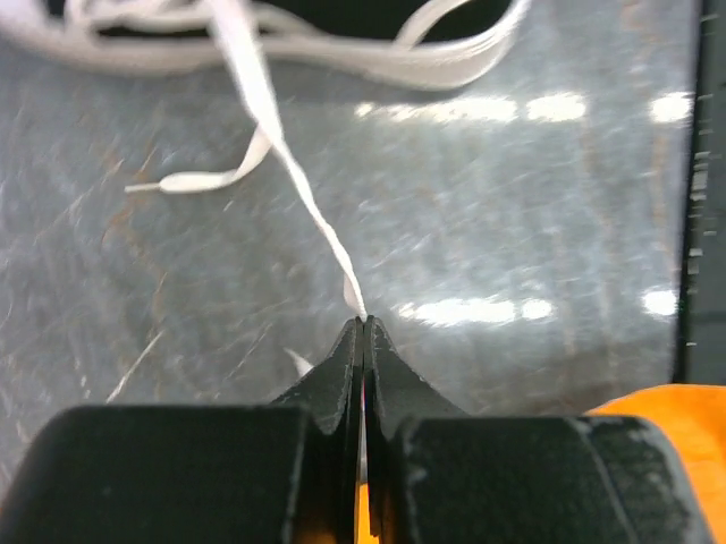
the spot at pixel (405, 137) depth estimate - 0.24 m.
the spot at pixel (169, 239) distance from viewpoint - 0.23 m.
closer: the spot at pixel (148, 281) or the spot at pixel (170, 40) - The spot at pixel (170, 40).
